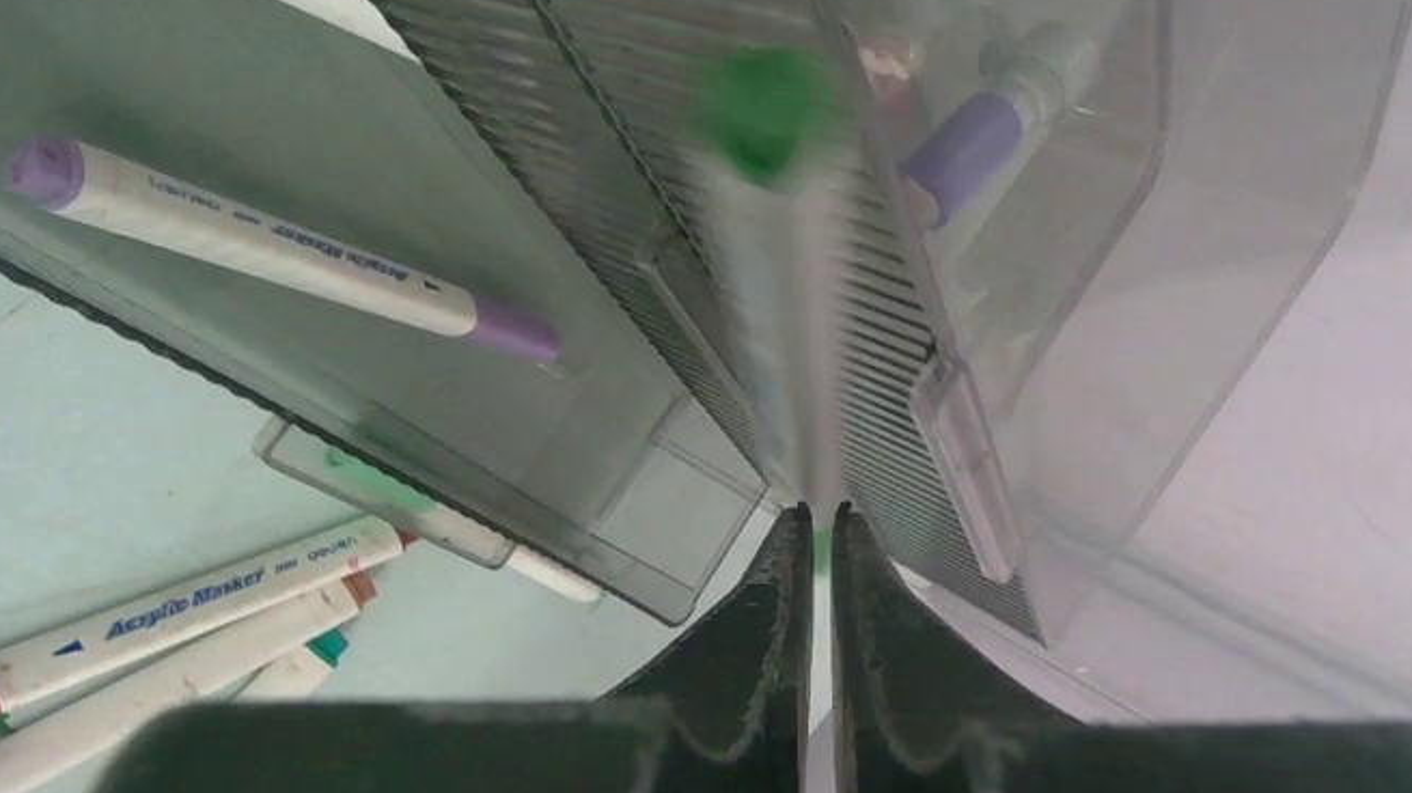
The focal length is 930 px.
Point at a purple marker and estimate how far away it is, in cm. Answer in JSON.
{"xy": [279, 246], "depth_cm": 19.2}
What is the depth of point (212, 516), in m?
0.218
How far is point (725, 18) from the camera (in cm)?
9.5
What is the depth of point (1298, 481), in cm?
50.9
